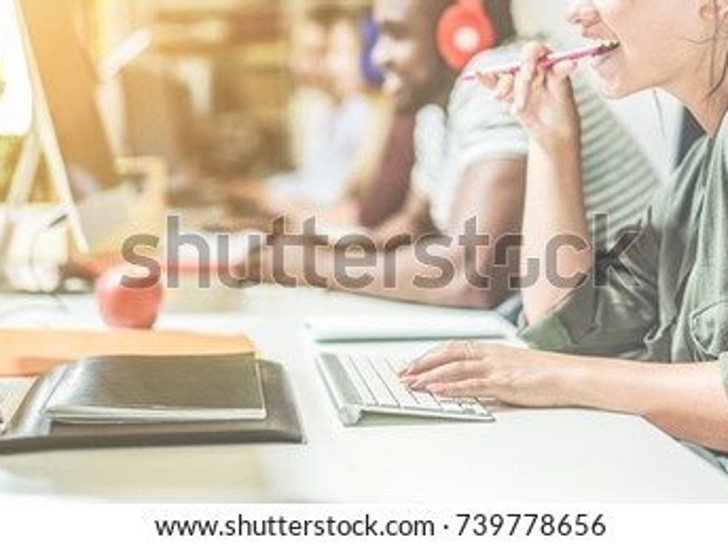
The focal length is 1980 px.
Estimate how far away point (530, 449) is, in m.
1.82
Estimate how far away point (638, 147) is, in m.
2.36
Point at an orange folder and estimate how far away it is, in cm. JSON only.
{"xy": [77, 346], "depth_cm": 216.7}
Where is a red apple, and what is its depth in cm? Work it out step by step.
Pixel: (130, 297)
Edge pixels: (96, 290), (161, 301)
Size in the image = √((161 − 96)² + (301 − 290)²) = 66 px
True size ≈ 7.7 cm
Distance from the camera = focal length × true size / size in the image = 1980 × 7.7 / 66 = 231.0 cm
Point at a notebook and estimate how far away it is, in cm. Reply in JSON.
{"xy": [151, 432], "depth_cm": 178.7}
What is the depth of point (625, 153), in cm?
236.8
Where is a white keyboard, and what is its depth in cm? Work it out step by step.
Pixel: (386, 392)
Edge pixels: (318, 367), (492, 420)
Size in the image = √((492 − 318)² + (420 − 367)²) = 182 px
True size ≈ 17.9 cm
Distance from the camera = focal length × true size / size in the image = 1980 × 17.9 / 182 = 194.7 cm
